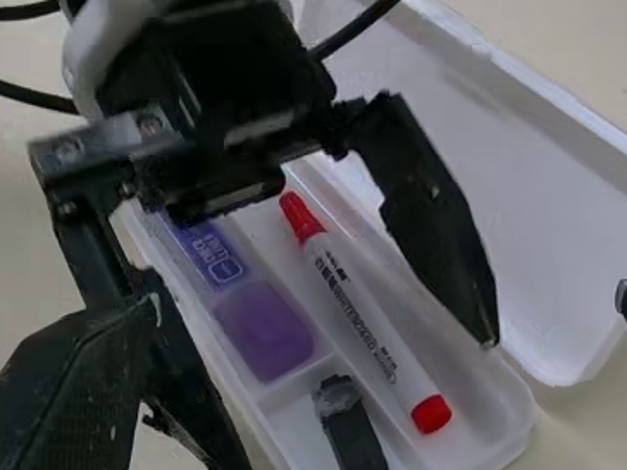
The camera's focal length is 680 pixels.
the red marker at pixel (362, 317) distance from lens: 26.8cm
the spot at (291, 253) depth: 30.0cm
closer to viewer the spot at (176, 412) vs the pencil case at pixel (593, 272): the spot at (176, 412)
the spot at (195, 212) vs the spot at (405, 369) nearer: the spot at (195, 212)
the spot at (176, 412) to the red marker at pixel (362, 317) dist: 13.1cm
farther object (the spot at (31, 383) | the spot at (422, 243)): the spot at (422, 243)
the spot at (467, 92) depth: 24.9cm
